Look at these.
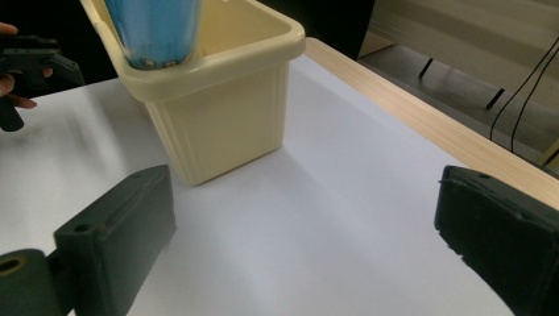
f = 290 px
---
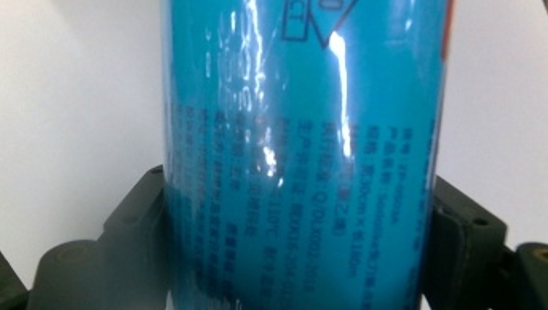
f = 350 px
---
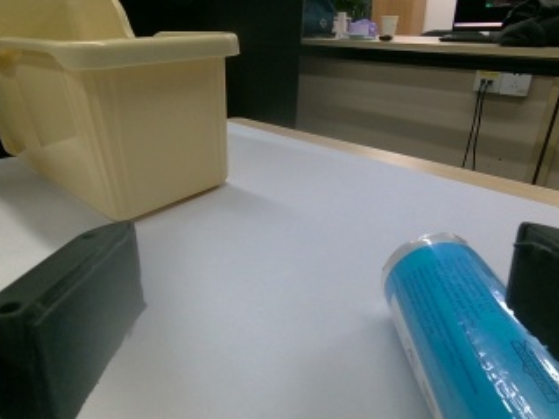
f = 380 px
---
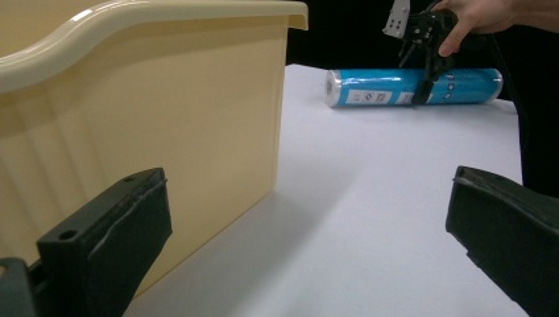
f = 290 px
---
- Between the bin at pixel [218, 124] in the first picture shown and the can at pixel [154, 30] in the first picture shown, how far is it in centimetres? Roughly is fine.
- About 11 cm
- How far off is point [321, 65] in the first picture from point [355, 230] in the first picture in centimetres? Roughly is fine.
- About 38 cm
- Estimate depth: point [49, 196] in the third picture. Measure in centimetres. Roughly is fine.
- About 40 cm
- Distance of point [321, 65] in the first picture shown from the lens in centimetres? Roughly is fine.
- About 57 cm
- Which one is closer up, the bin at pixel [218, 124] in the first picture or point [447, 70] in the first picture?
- The bin at pixel [218, 124] in the first picture
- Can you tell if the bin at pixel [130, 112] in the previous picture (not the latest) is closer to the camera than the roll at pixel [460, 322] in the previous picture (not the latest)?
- Nope
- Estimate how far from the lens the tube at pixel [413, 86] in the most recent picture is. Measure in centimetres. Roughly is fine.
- About 46 cm
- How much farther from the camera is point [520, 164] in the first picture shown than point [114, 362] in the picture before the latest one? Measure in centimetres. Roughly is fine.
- 18 cm
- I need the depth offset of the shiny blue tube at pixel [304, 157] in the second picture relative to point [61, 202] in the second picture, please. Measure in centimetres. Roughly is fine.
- About -22 cm
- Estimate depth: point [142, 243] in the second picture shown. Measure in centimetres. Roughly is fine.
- About 7 cm
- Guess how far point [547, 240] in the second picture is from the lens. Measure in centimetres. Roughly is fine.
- About 33 cm
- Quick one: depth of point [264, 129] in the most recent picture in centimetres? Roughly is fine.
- About 22 cm
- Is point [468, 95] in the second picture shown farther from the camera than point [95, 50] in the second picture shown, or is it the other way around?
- Point [468, 95] in the second picture shown
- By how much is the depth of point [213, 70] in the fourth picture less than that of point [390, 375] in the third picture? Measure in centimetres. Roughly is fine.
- 4 cm
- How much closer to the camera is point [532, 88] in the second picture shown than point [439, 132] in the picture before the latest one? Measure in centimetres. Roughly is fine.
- 114 cm
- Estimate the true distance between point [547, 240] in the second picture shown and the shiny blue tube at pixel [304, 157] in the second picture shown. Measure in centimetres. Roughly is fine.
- About 38 cm
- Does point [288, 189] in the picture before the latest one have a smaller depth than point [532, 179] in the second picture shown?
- Nope
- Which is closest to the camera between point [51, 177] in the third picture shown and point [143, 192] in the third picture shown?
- Point [143, 192] in the third picture shown
